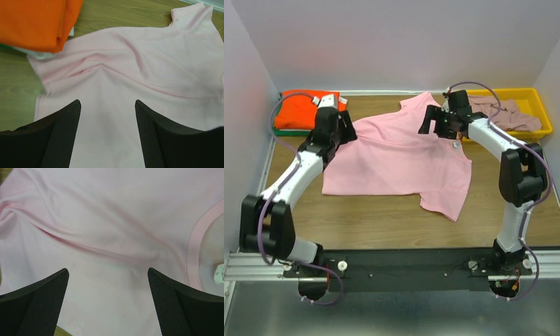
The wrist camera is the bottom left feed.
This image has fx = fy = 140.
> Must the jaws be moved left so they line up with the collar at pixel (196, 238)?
no
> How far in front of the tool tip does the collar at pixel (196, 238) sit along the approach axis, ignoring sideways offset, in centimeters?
~4.9 cm
